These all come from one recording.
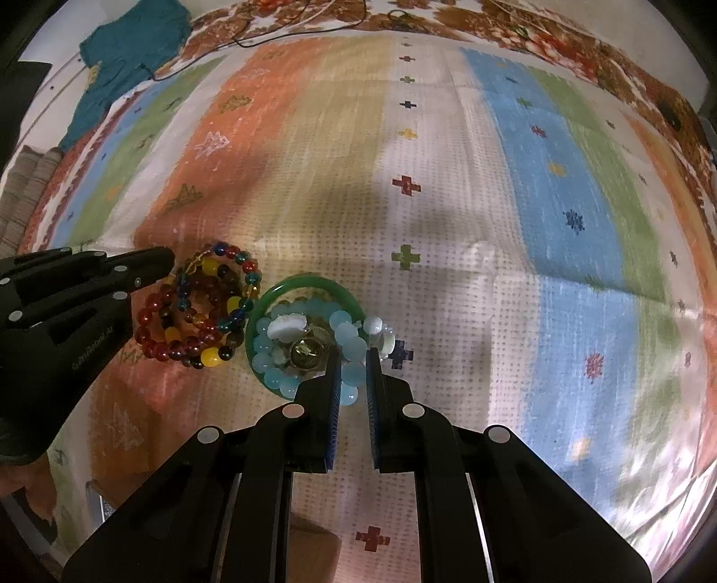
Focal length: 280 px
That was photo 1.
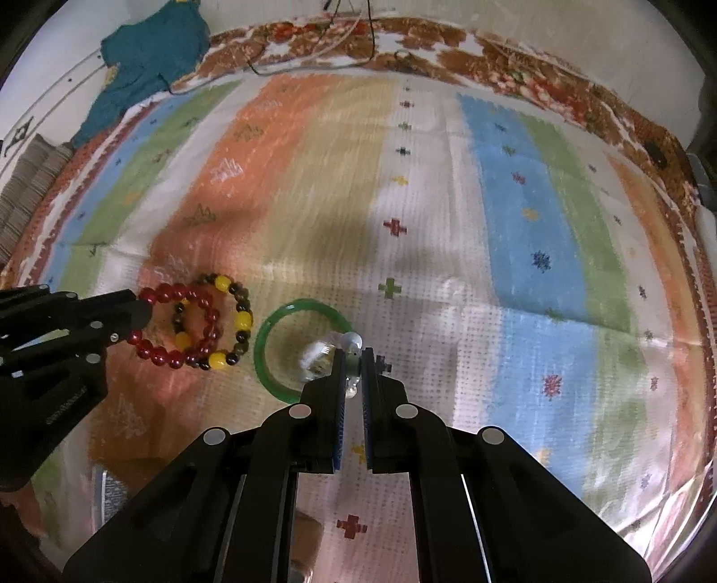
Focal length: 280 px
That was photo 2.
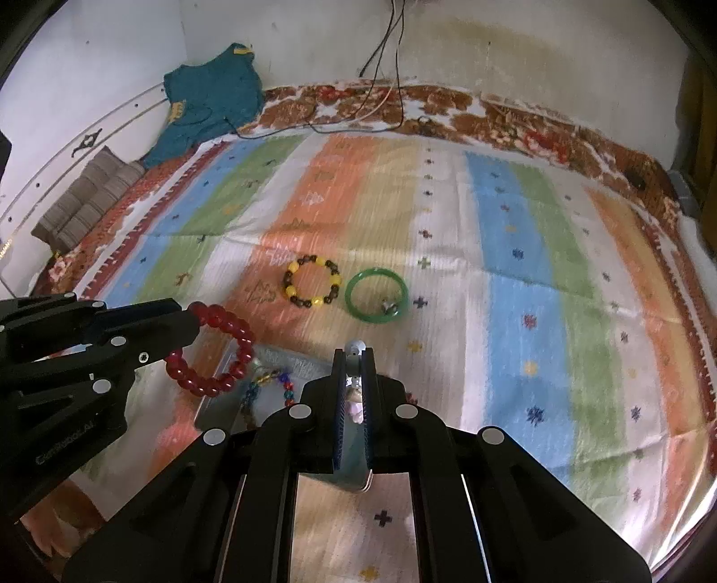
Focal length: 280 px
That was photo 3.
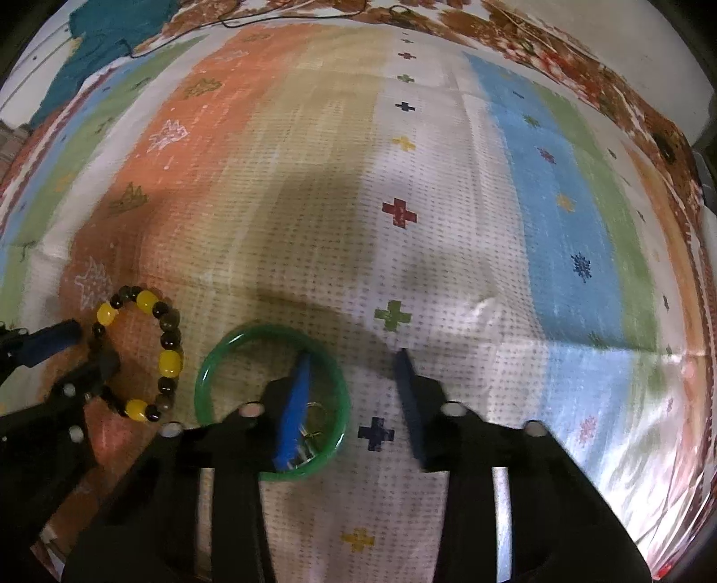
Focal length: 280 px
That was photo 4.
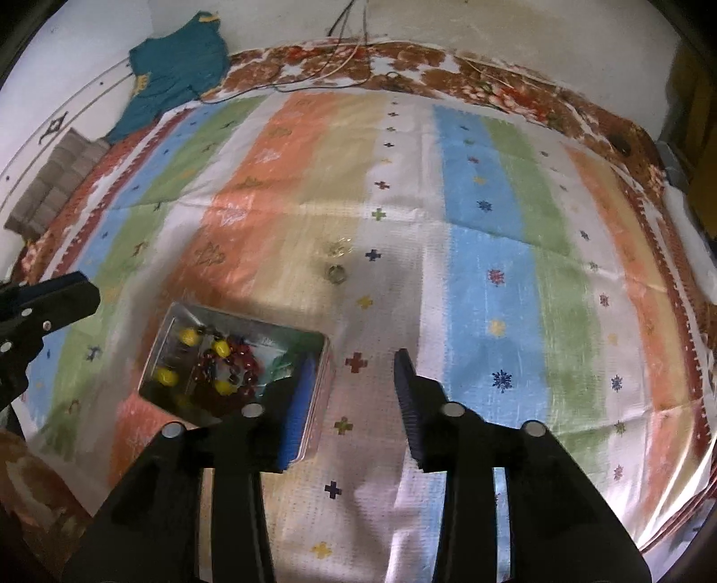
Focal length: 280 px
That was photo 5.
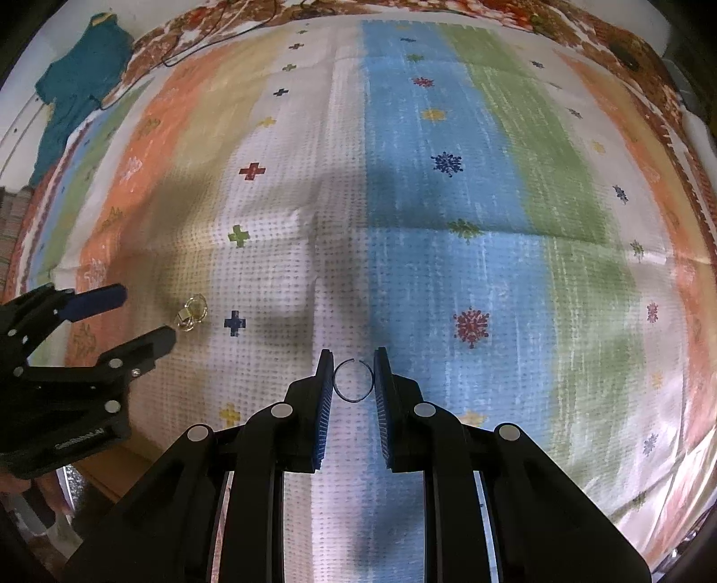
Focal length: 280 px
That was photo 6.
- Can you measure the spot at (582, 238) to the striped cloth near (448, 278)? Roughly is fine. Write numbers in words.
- five inches
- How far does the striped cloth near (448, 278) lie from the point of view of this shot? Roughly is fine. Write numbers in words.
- six inches
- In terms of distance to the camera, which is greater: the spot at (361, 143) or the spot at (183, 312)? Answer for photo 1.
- the spot at (361, 143)
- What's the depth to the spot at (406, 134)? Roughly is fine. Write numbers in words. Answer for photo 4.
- seven inches
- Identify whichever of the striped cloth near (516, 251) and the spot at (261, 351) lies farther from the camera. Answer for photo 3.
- the striped cloth near (516, 251)
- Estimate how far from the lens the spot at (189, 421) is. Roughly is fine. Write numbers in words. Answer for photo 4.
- four inches
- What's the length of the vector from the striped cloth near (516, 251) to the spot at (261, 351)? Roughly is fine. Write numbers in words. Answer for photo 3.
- fourteen inches
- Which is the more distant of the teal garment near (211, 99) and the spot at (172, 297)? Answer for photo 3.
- the teal garment near (211, 99)
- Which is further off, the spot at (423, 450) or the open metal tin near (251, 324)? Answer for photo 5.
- the open metal tin near (251, 324)
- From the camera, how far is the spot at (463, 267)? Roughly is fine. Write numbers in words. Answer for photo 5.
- eleven inches
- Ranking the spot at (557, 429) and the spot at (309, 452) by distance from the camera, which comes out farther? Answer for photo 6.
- the spot at (557, 429)
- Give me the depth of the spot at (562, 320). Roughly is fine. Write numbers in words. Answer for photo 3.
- eleven inches
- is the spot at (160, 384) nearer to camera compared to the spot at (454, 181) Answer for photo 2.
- yes
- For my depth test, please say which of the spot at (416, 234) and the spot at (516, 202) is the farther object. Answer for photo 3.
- the spot at (516, 202)
